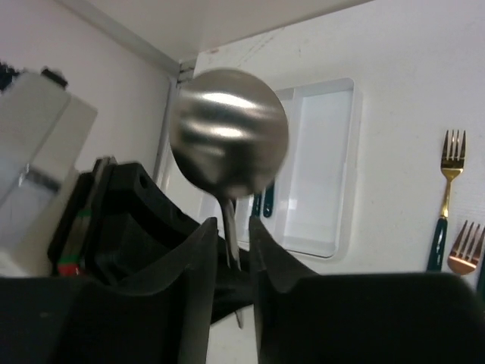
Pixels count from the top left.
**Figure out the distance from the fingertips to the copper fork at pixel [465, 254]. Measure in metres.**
0.322 m

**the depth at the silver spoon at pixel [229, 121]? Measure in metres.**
0.128 m

